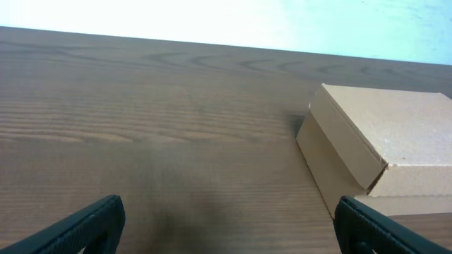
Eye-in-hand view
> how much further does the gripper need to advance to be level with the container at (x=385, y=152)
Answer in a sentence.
For the fingertips to be even with the container at (x=385, y=152), the arm must advance 10.4 cm.
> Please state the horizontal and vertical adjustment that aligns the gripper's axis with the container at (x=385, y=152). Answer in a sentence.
Aligning the claw with the container at (x=385, y=152) in the gripper frame takes 14.2 cm right and 3.9 cm down.
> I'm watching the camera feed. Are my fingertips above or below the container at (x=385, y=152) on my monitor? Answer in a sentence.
The fingertips appear below the container at (x=385, y=152) in the 2D image.
